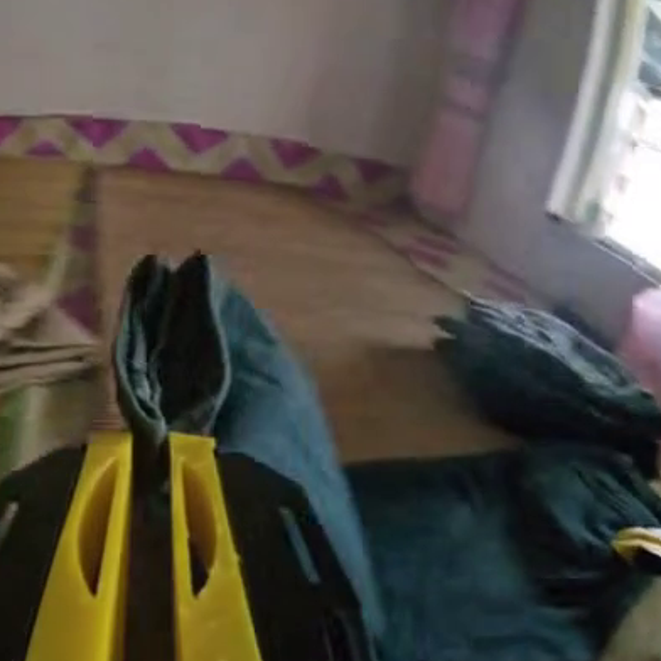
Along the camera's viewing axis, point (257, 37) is 6.1 feet out.
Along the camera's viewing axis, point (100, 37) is 5.2 feet out.
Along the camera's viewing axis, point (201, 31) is 5.7 feet out.
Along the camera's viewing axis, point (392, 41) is 6.9 feet out.
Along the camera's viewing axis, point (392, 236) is 6.0 feet out.
